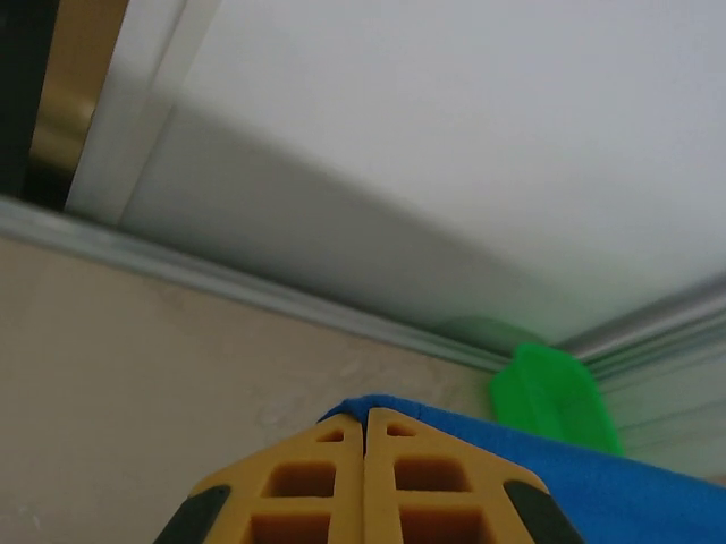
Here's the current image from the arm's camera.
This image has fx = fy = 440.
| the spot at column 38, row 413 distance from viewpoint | 40 centimetres |
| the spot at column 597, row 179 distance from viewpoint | 58 centimetres |
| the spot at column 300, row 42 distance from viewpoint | 42 centimetres |
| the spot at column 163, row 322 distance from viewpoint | 51 centimetres |
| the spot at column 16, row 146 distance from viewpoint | 50 centimetres |
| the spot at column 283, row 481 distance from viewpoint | 7 centimetres |
